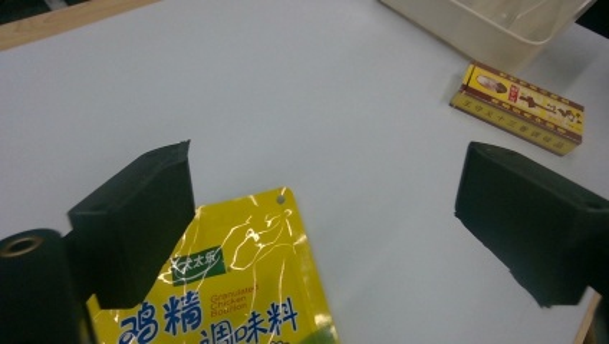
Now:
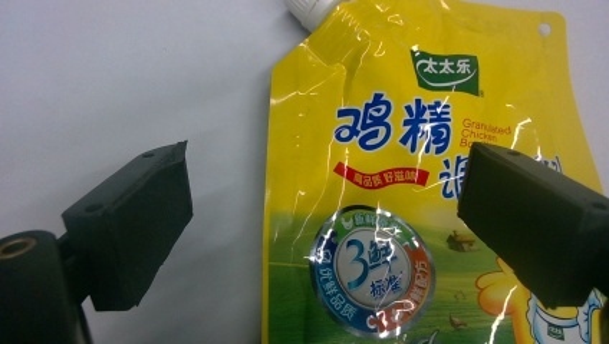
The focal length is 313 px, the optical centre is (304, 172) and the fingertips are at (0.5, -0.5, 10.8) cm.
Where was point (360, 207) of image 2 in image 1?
out of view
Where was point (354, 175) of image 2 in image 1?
out of view
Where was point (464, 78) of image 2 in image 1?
[210, 265]
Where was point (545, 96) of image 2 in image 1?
[285, 248]
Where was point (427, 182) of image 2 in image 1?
out of view
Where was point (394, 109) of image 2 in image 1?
[156, 309]
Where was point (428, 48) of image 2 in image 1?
[185, 252]
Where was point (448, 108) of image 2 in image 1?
[197, 294]
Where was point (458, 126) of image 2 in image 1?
[207, 304]
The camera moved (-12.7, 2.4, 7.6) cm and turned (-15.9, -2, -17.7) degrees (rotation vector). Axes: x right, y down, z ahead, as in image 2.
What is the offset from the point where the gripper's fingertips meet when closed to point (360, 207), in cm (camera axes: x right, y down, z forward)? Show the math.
In image 1: out of view, so can't triangulate
Depth by eye ≈ 11.0 cm
Right of the camera = (x − centre x) × depth ÷ focal length = (360 − 304) × 11.0 ÷ 313 = 2.0 cm
Down from the camera = (y − centre y) × depth ÷ focal length = (207 − 172) × 11.0 ÷ 313 = 1.2 cm
From the fingertips = (right, down, depth) − fingertips = (2.0, 1.2, 11.0) − (0.5, -0.5, 10.8) = (1.5, 1.7, 0.2) cm
Between the fingers? maybe
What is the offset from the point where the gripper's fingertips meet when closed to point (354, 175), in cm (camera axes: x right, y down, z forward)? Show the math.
In image 1: out of view, so can't triangulate
Depth by eye ≈ 11.3 cm
Right of the camera = (x − centre x) × depth ÷ focal length = (354 − 304) × 11.3 ÷ 313 = 1.8 cm
Down from the camera = (y − centre y) × depth ÷ focal length = (175 − 172) × 11.3 ÷ 313 = 0.1 cm
From the fingertips = (right, down, depth) − fingertips = (1.8, 0.1, 11.3) − (0.5, -0.5, 10.8) = (1.3, 0.6, 0.5) cm
Between the fingers? yes
